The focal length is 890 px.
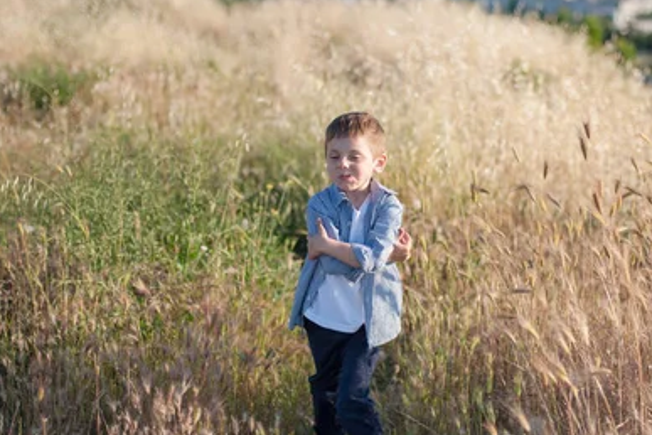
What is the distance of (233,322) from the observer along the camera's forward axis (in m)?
3.49

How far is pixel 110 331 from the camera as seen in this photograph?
11.4 ft

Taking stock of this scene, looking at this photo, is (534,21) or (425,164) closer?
(425,164)

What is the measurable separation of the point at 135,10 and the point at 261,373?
505 inches

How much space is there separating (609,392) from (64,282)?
2026 millimetres

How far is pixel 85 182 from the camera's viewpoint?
4.09 m

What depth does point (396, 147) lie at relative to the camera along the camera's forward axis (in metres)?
5.61

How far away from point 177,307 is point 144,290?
0.57 m

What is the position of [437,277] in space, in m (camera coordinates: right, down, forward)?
(0.50, 0.27, 3.99)

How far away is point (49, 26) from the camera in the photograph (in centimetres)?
1105

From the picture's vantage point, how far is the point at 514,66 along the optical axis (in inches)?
396

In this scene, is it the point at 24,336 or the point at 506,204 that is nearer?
the point at 24,336

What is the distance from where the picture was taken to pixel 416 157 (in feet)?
17.9

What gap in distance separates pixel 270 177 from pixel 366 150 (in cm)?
289

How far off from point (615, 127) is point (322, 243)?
12.9 feet

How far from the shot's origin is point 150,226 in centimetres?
416

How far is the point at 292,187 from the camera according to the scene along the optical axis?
221 inches

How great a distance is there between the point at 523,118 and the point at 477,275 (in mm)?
2141

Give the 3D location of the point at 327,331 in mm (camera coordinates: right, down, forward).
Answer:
(6, 377, 2981)

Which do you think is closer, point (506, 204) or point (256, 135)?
point (506, 204)

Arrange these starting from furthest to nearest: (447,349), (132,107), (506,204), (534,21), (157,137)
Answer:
(534,21) > (132,107) > (157,137) > (506,204) > (447,349)

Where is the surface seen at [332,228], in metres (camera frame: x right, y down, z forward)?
(0.02, 0.04, 2.98)

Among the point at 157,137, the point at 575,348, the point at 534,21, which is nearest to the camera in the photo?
the point at 575,348
